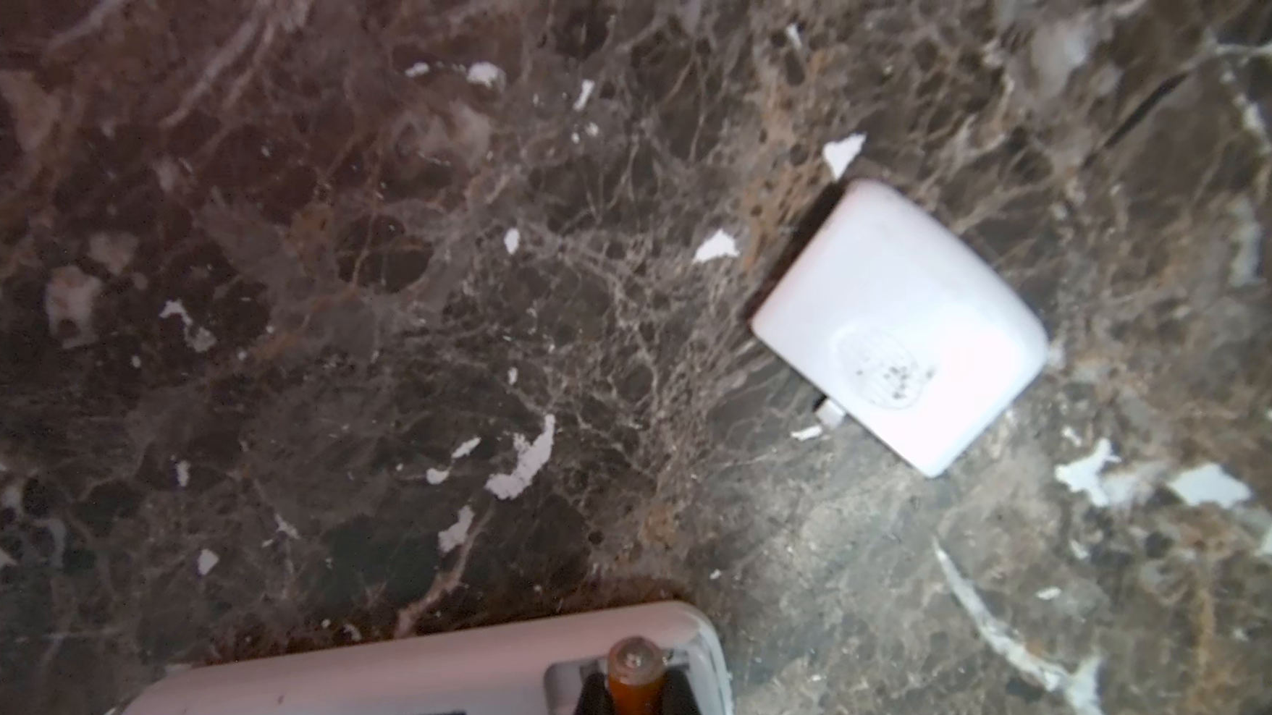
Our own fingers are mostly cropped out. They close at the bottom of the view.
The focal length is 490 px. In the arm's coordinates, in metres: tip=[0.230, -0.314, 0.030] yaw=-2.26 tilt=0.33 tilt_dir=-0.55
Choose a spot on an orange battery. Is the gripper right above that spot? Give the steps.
Orange battery: at (633, 658)
Spot straight below the gripper: (634, 643)
Gap right in the picture ≈ 0.001 m
Gap up in the picture ≈ 0.011 m (as if seen from straight overhead; perspective puts the point's pixel below the landing spot)
Picture right, in the arm's axes = (cos(yaw), sin(yaw)) = (cos(-2.26), sin(-2.26)) = (-0.636, -0.772)
Picture up, in the arm's axes = (-sin(yaw), cos(yaw)) = (0.772, -0.636)
Move = gap right · picture right + gap up · picture up = 0.001 · (-0.636, -0.772) + 0.011 · (0.772, -0.636) = (0.008, -0.008) m
Goal = tip + move = (0.230, -0.314) + (0.008, -0.008) = (0.238, -0.322) m
Length of the move = √(0.008² + (-0.008)²) = 0.011 m
Lined up (within 0.02 m)? 0.011 < 0.02, so yes
